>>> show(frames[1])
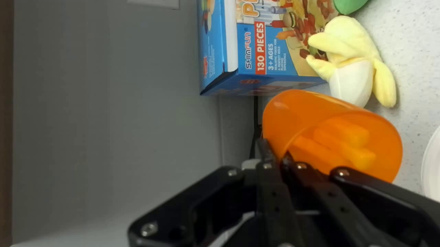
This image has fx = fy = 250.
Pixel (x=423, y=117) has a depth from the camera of twenty-six centimetres.
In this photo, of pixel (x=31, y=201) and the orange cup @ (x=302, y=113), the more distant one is pixel (x=31, y=201).
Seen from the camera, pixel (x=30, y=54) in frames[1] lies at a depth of forty-eight centimetres.
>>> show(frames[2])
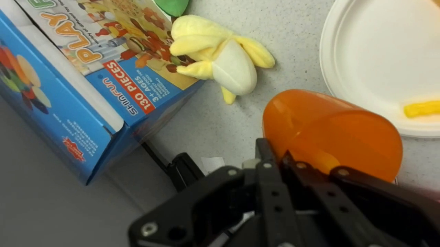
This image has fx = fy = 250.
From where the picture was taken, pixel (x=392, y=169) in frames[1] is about sixteen centimetres away.
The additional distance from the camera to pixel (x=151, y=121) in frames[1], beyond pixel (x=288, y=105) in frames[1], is thirty-nine centimetres.
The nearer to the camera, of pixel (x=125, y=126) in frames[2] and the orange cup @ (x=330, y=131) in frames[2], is the orange cup @ (x=330, y=131) in frames[2].
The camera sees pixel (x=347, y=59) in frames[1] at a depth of twenty-nine centimetres.
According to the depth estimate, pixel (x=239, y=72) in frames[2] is twenty-nine centimetres from the camera.
